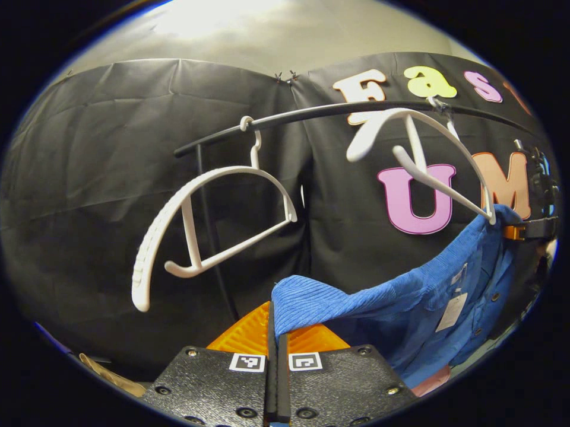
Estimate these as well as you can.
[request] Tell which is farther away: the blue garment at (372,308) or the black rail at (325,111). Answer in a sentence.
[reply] Of the blue garment at (372,308) and the black rail at (325,111), the more distant from the viewpoint is the black rail.
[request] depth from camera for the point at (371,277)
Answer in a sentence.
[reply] The camera is separated from the point at (371,277) by 71.2 centimetres.
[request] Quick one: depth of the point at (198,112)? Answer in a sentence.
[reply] From the lens, the point at (198,112) is about 47.4 centimetres away.
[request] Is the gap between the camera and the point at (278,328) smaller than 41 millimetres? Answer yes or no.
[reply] no
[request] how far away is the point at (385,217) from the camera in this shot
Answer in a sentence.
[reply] The point at (385,217) is at a depth of 66.7 centimetres.
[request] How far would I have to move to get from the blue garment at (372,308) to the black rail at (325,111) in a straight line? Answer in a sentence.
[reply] The distance from the blue garment at (372,308) to the black rail at (325,111) is 23.7 centimetres.
